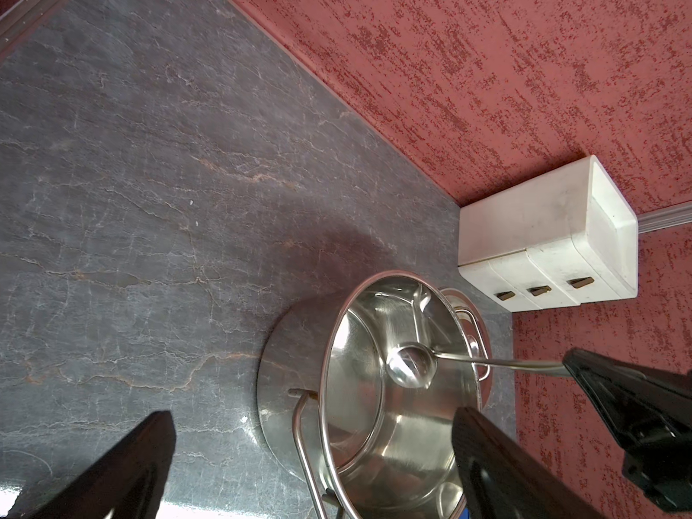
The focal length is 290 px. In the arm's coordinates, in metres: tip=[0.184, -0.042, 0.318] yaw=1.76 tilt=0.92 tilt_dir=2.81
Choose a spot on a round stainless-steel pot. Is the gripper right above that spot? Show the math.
Round stainless-steel pot: at (364, 444)
Where the gripper would land: (169, 372)
Offset right in the picture ~ 0.294 m
Offset up in the picture ~ -0.112 m
Picture right, in the arm's axes = (cos(yaw), sin(yaw)) = (cos(1.76), sin(1.76)) = (-0.188, 0.982)
Picture up, in the arm's axes = (-sin(yaw), cos(yaw)) = (-0.982, -0.188)
Move = offset right * picture right + offset up * picture up = 0.294 * (-0.188, 0.982) + (-0.112) * (-0.982, -0.188) = (0.055, 0.310) m
Goal = tip + move = (0.184, -0.042) + (0.055, 0.310) = (0.239, 0.268) m
Length of the move = sqrt(0.055**2 + 0.310**2) = 0.315 m
Lined up (within 0.02 m)? 0.315 >= 0.02, so no
